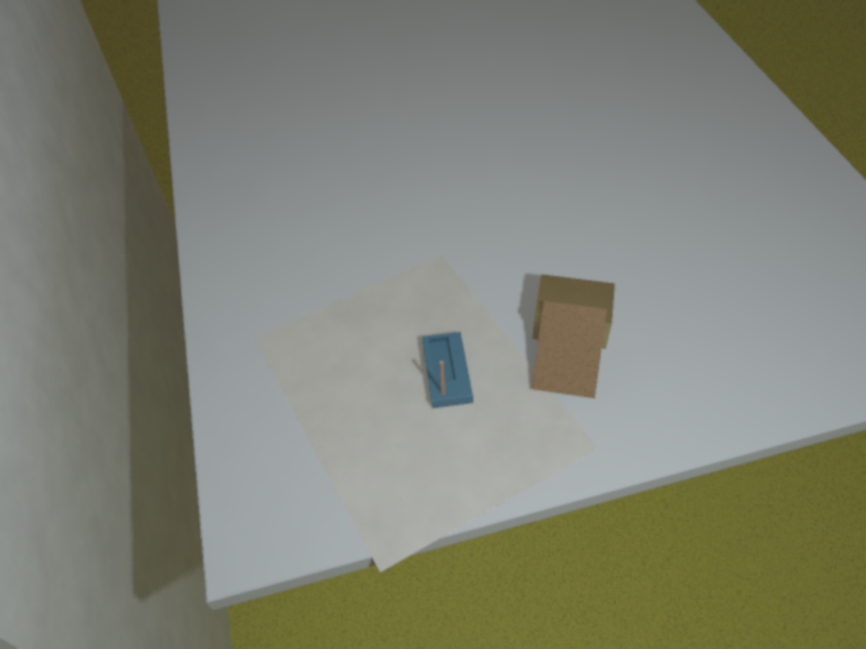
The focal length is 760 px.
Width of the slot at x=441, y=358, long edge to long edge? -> 2.6 cm
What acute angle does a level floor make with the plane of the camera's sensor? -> 38 deg
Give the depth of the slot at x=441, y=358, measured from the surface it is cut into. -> 0.8 cm
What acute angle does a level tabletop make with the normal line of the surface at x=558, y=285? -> 90 deg
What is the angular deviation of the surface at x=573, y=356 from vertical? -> 55 deg
